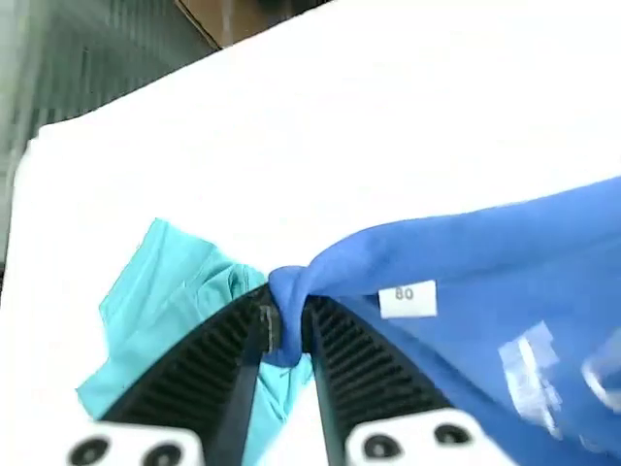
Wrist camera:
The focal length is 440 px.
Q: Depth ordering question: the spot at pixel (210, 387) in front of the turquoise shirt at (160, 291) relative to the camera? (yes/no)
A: Yes.
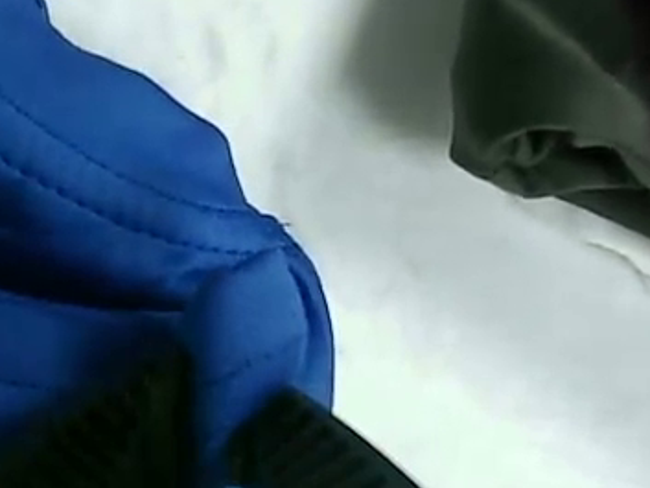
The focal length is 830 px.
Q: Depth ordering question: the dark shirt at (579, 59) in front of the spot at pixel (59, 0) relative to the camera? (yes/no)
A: Yes.
